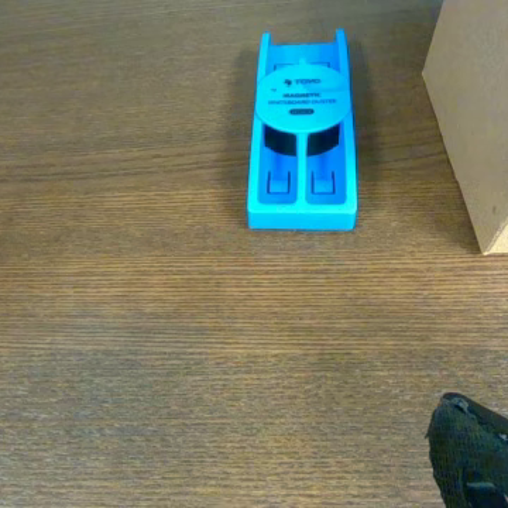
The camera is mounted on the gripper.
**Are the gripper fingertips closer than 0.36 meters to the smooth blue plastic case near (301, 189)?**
yes

